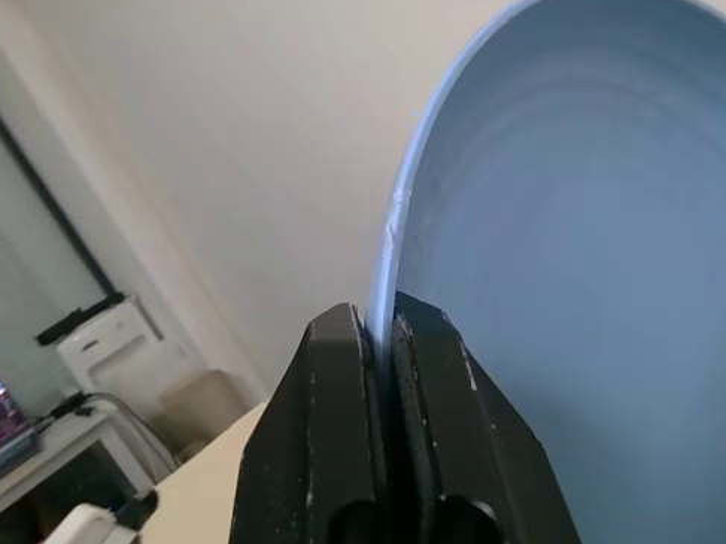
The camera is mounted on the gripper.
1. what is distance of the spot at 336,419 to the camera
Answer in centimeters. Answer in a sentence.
The range from the camera to the spot at 336,419 is 6.6cm.
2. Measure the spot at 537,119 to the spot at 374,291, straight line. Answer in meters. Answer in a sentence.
A string stretched from the spot at 537,119 to the spot at 374,291 would measure 0.077m.
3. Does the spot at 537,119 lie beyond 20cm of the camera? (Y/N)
N
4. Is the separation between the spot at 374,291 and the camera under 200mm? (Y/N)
Y
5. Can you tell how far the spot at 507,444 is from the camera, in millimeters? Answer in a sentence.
The estimated depth of the spot at 507,444 from the camera is 67mm.
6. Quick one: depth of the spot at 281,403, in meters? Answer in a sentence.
From the viewpoint of this photo, the spot at 281,403 is 0.070m away.
